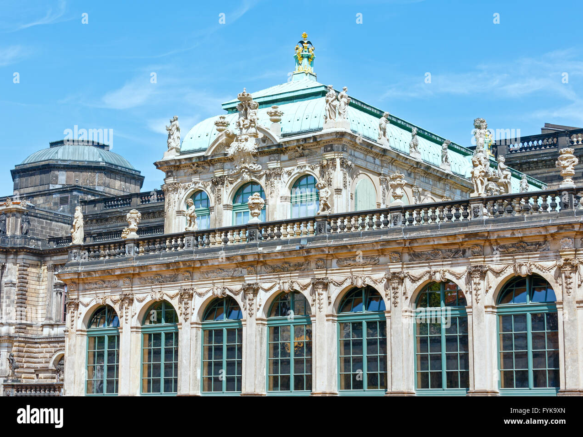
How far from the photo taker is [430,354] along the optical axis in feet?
94.7

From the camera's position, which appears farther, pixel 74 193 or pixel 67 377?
pixel 74 193

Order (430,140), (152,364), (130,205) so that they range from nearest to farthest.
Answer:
1. (152,364)
2. (430,140)
3. (130,205)

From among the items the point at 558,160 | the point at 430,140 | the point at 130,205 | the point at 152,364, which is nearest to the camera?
the point at 558,160

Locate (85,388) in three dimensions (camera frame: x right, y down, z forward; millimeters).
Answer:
(-7800, 6457, 35998)

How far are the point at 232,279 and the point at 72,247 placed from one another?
26.5 ft

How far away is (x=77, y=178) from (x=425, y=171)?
3946cm

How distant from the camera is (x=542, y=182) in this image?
4860 cm

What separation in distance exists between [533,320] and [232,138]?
16.4 meters

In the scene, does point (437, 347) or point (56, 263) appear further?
point (56, 263)

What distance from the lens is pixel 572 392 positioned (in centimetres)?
2592

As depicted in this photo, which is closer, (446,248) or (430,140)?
(446,248)

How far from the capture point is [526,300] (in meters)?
27.6

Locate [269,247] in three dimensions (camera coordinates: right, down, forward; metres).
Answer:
(-0.76, 0.97, 32.22)

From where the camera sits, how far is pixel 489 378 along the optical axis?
27548mm

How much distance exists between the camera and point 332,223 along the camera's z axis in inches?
1239

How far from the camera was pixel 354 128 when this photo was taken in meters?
38.6

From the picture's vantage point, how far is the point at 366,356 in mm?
30079

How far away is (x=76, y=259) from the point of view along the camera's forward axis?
122 ft

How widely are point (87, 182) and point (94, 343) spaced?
128 ft

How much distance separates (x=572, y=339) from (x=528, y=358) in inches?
57.4

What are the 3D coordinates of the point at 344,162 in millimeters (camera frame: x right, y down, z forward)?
(2092, -2190, 37125)

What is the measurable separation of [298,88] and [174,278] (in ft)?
36.6
